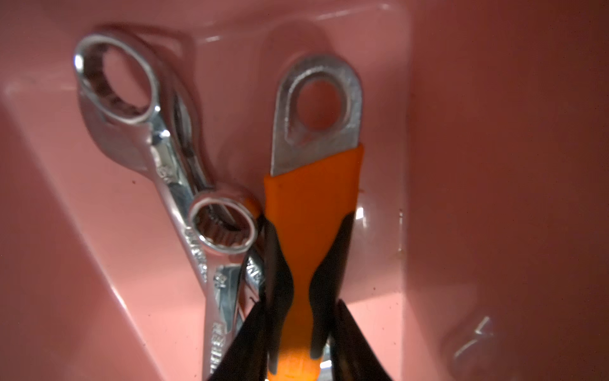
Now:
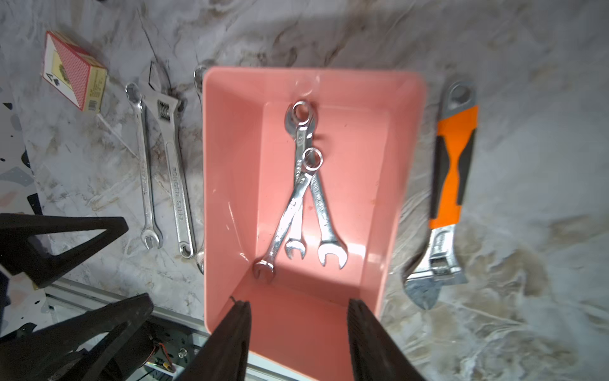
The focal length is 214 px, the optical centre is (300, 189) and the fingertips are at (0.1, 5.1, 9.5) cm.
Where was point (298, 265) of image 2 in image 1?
out of view
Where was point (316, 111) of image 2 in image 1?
[180, 67]
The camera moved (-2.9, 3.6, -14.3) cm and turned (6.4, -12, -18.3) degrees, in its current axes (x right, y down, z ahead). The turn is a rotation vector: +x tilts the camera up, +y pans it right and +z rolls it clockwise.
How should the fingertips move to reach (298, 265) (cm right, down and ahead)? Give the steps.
Same point in image 1: out of view, so can't triangulate
Depth ≈ 25.9 cm
Right of the camera ≈ -0.2 cm
Down from the camera ≈ 8.5 cm
Offset = (right, down, depth) - fingertips = (-0.2, 8.5, 25.9) - (0.1, 5.1, 9.5) = (-0.3, 3.4, 16.4) cm
Is that point where the fingertips would close? no
